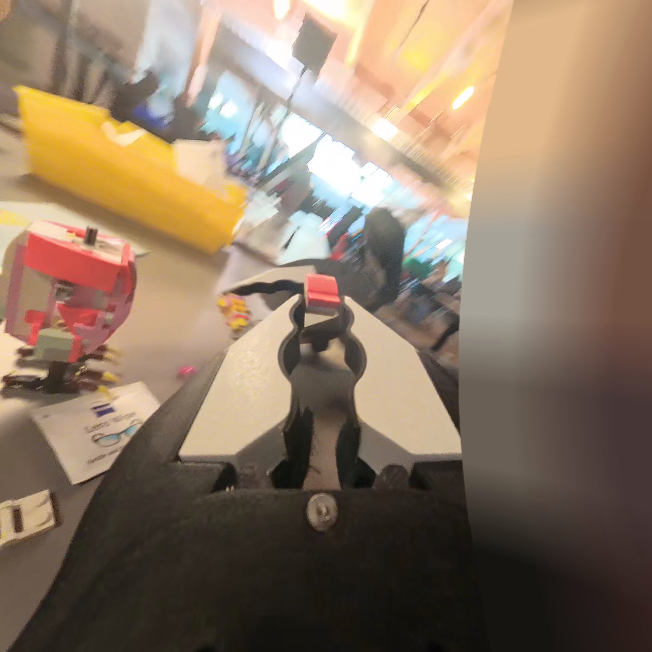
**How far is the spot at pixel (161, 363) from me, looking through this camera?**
0.212 m

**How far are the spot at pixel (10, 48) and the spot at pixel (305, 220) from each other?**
5.490 m

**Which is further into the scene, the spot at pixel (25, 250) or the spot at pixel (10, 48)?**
the spot at pixel (10, 48)

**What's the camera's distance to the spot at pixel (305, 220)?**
1.936 m

